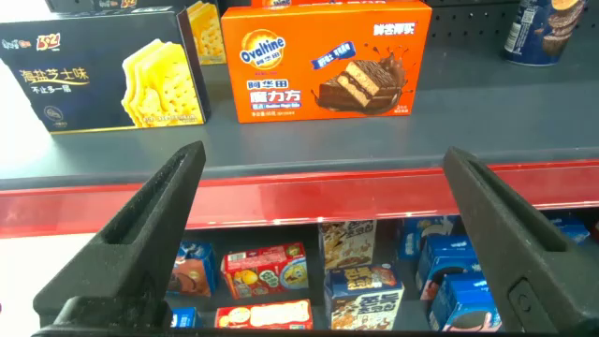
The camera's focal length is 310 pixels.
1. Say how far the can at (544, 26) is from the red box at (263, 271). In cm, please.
49.7
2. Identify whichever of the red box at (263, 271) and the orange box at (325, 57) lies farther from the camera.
red box
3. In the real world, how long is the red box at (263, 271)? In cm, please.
13.3
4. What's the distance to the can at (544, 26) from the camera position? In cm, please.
35.9
